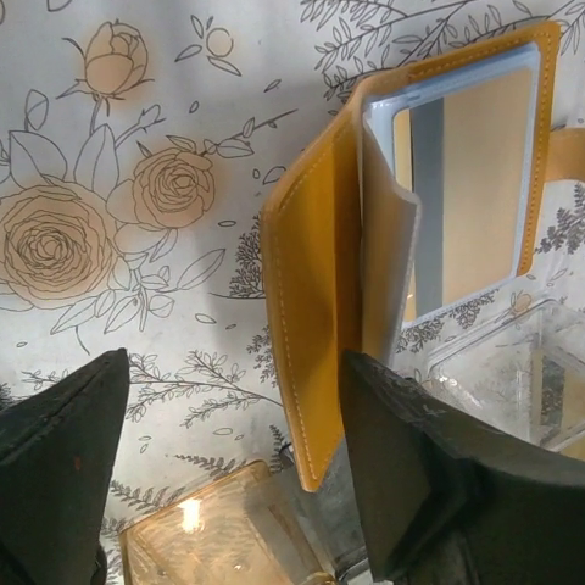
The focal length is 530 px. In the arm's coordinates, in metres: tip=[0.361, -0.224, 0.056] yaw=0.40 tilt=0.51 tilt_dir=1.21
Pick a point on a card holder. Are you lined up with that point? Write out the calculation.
Card holder: at (311, 219)
Going straight down, the gripper lands at: (193, 294)
Error right in the image ≈ 0.017 m
Error up in the image ≈ 0.044 m
Image right, in the arm's axes = (cos(yaw), sin(yaw)) = (cos(0.40), sin(0.40)) = (0.921, 0.389)
Image up, in the arm's axes = (-sin(yaw), cos(yaw)) = (-0.389, 0.921)
Move = error right × image right + error up × image up = 0.017 × (0.921, 0.389) + 0.044 × (-0.389, 0.921) = (-0.001, 0.047) m
New position = tip + move = (0.361, -0.224) + (-0.001, 0.047) = (0.360, -0.177) m
Distance to move = √((-0.001)² + 0.047²) = 0.047 m
Lined up (within 0.02 m)? 0.047 ≥ 0.02, so no
